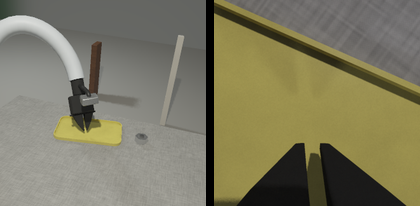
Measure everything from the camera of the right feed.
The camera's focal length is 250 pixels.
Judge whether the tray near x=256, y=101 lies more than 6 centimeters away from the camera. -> Yep.
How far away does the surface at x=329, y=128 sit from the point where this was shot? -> 13.0 centimeters.
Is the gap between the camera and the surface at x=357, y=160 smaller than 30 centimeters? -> Yep.
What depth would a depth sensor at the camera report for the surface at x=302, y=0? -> 13.3 centimeters.
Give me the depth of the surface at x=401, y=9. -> 13.4 centimeters.
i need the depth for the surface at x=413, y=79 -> 13.4 centimeters.
